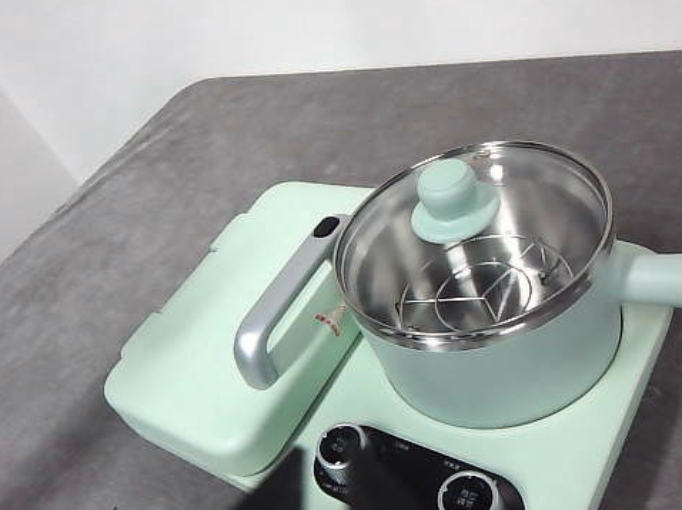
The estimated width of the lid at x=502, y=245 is 104 millimeters.
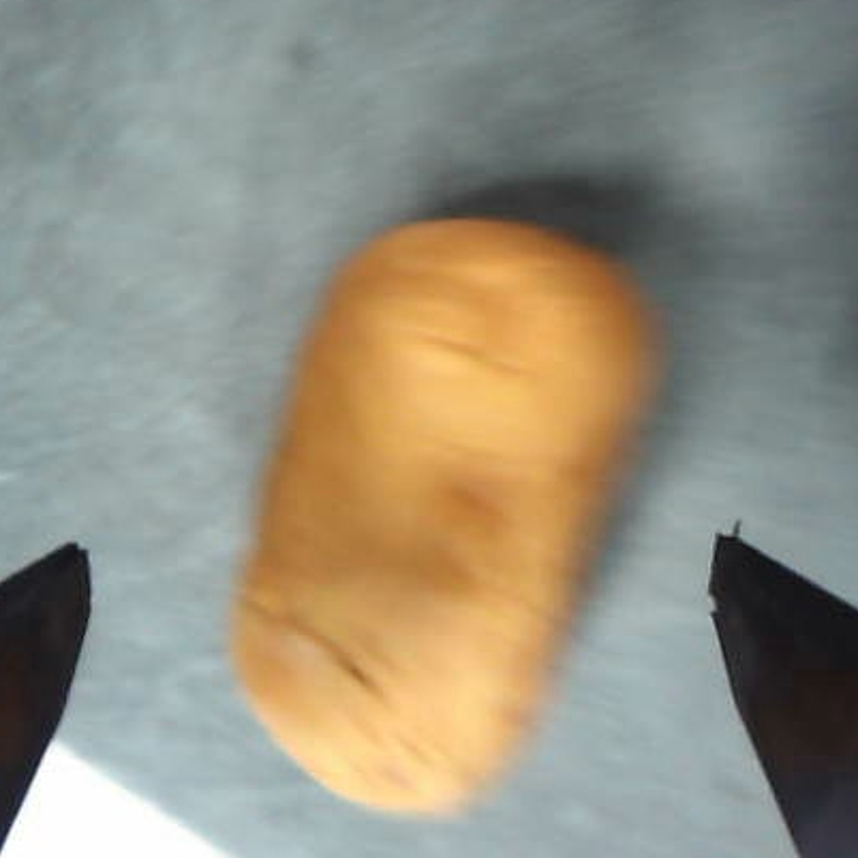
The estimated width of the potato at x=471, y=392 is 44 millimeters.
